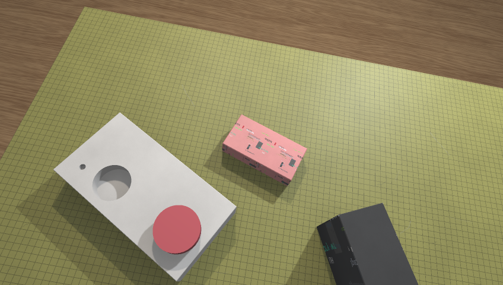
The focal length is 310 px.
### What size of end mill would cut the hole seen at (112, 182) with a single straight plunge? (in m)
0.045

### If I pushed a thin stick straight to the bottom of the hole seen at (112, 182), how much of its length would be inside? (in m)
0.016

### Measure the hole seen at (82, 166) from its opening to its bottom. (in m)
0.005

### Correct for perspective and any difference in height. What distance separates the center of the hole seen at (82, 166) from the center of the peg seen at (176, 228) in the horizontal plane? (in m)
0.142

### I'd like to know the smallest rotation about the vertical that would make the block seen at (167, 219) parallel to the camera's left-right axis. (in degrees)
38

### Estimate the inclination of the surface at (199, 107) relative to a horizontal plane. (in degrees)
0

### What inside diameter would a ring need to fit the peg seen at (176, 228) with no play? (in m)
0.052

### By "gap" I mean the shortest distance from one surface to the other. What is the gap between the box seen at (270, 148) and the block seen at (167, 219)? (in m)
0.057

